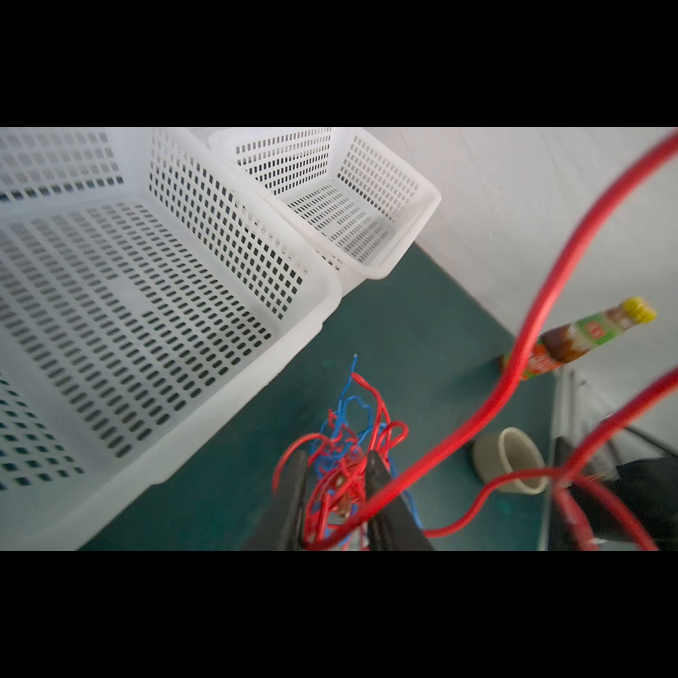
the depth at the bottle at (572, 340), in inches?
Roughly 13.7 inches.

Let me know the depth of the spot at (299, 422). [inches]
Roughly 10.3 inches from the viewpoint.

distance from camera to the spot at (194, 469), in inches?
Estimated at 8.2 inches.

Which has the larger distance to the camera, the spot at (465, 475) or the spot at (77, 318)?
The more distant is the spot at (465, 475).

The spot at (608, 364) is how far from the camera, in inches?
Approximately 19.2 inches.

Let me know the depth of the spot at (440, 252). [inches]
Approximately 23.1 inches.

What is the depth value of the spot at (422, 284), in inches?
Roughly 18.8 inches from the viewpoint.

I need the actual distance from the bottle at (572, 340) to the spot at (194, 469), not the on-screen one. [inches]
The distance is about 19.8 inches.

